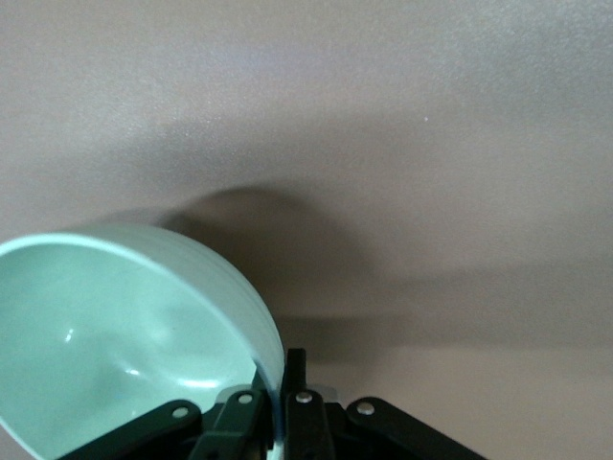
<question>What distance is pixel (500, 99) from the camera at? Round it.</question>
<answer>14 centimetres</answer>
<question>What distance is the green bowl at pixel (125, 335) from the camera at? Round it.</question>
<answer>19 centimetres</answer>
<question>What distance is pixel (58, 102) from the camera at? Round it.</question>
<answer>18 centimetres</answer>
<question>What distance is pixel (400, 333) from the camera at? Round it.</question>
<answer>18 centimetres</answer>
